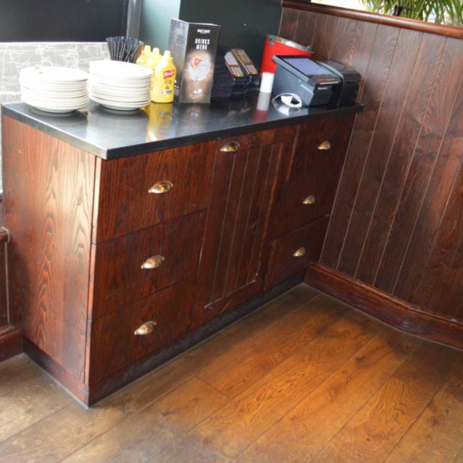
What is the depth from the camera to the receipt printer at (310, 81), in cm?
222.3
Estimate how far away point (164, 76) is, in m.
1.914
